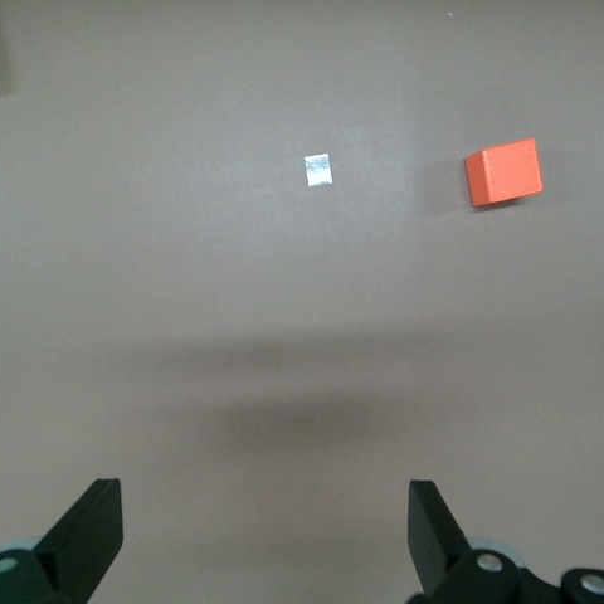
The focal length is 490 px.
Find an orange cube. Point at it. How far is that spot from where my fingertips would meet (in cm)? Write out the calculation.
Where the fingertips would meet: at (266, 491), depth ≈ 16.4 cm
Orange cube: at (503, 173), depth ≈ 44.3 cm
Ahead = object depth − fingertip depth = 44.3 − 16.4 = 27.9 cm
Right of the fingertips ≈ 19.9 cm
Down from the fingertips ≈ -18.5 cm
Distance = √(ahead² + right² + down²) = √(27.9² + 19.9² + (-18.5)²) = 38.9 cm
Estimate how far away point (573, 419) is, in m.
0.52
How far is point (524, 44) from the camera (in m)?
0.47
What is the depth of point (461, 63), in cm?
47.7
